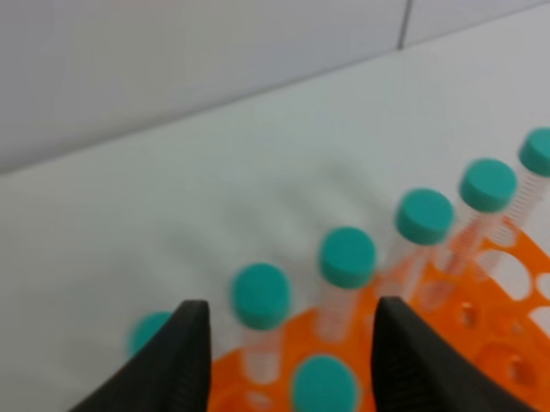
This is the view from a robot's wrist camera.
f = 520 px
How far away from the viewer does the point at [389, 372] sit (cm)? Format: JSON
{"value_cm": 9.4}
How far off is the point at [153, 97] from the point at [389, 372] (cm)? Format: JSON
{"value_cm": 32.8}
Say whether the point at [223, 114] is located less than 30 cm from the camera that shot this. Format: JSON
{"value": false}
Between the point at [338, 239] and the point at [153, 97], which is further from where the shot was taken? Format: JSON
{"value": "point at [153, 97]"}
